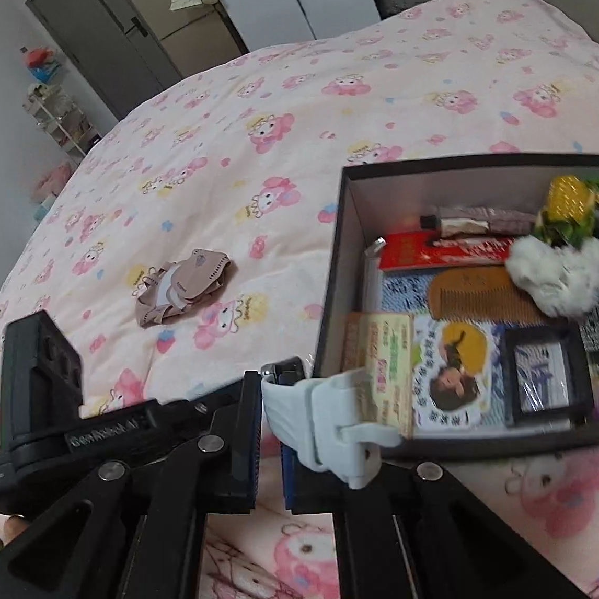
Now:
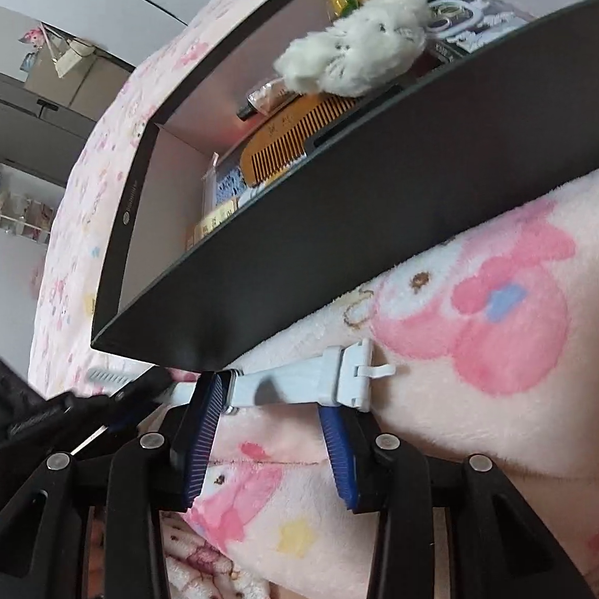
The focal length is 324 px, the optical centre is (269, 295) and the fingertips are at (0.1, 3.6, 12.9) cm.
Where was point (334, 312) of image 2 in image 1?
[499, 479]
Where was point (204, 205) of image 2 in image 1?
[365, 289]
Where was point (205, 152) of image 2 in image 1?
[365, 227]
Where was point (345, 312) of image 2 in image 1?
[505, 483]
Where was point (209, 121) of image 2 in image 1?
[392, 208]
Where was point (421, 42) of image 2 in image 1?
[596, 301]
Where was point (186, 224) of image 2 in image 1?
[350, 307]
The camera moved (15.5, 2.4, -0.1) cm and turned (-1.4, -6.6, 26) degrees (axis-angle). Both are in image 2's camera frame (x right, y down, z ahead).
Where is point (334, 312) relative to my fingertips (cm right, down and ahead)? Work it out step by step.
Match in image 1: (499, 479)
Lens distortion: too large to triangulate
Depth by eye ≈ 12.5 cm
Right of the camera = (x − centre x) × depth / focal length = (334 − 269) × 12.5 / 324 = 2.5 cm
Down from the camera = (y − centre y) × depth / focal length = (312 − 295) × 12.5 / 324 = 0.7 cm
Offset = (right, down, depth) − fingertips = (2.5, 0.7, 12.5) − (0.1, 3.6, 12.9) = (2.4, -2.9, -0.4) cm
Is that point where the fingertips would close? no
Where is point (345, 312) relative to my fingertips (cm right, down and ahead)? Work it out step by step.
Match in image 1: (505, 483)
Lens distortion: too large to triangulate
Depth by eye ≈ 11.9 cm
Right of the camera = (x − centre x) × depth / focal length = (345 − 269) × 11.9 / 324 = 2.8 cm
Down from the camera = (y − centre y) × depth / focal length = (312 − 295) × 11.9 / 324 = 0.6 cm
Offset = (right, down, depth) − fingertips = (2.8, 0.6, 11.9) − (0.1, 3.6, 12.9) = (2.7, -3.0, -1.0) cm
Is that point where the fingertips would close? no
